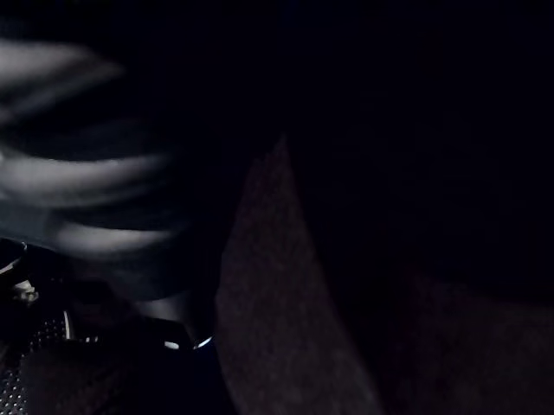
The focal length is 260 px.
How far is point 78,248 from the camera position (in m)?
0.052

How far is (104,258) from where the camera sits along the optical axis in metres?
0.054

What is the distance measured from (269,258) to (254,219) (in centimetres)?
1.0

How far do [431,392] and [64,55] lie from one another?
9.7 cm

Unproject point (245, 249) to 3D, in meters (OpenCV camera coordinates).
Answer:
(-0.006, 0.008, 0.063)

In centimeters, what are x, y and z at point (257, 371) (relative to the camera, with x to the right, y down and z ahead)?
(-0.3, 3.5, 5.9)

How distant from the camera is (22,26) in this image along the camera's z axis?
3.6 centimetres

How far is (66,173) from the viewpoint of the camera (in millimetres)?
47

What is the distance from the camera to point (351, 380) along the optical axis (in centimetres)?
4.9

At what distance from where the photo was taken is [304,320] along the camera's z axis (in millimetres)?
55

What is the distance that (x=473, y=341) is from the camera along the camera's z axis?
6.5cm

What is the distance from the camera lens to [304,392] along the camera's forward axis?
0.053m

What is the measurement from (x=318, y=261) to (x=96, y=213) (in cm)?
4.5

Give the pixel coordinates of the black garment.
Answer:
[389, 172]
